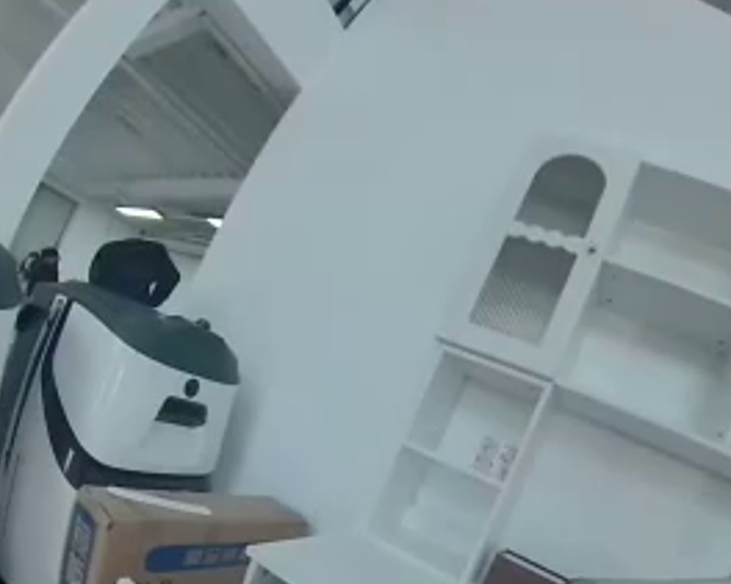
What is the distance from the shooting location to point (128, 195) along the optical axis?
492.8cm

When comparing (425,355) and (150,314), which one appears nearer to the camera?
(150,314)

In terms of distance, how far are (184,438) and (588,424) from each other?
1098 mm

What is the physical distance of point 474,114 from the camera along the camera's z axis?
1.571 meters

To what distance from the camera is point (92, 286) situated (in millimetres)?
1127

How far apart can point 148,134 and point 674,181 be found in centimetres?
402.2

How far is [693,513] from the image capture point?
0.707 m

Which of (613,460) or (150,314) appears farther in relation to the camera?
(150,314)

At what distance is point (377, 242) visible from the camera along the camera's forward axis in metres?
1.487

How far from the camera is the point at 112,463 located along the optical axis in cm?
92.5

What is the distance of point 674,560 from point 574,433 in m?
0.418

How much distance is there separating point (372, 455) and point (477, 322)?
1.703 feet

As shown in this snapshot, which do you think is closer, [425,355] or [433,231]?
[425,355]

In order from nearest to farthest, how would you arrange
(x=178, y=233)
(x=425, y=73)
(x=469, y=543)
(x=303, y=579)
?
(x=303, y=579)
(x=469, y=543)
(x=425, y=73)
(x=178, y=233)

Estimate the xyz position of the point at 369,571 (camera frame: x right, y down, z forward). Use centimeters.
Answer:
(-0.9, 50.7, 65.7)

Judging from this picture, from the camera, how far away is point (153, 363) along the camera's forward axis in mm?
1021

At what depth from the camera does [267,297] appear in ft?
5.356

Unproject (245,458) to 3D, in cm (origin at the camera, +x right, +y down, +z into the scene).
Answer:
(-43.5, 54.7, 137.4)

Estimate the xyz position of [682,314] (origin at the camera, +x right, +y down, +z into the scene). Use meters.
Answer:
(0.744, 0.001, 0.849)

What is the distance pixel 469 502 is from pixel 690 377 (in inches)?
26.82

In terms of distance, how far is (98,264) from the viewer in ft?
3.904

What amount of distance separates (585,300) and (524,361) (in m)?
0.191

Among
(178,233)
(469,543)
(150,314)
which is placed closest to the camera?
(469,543)
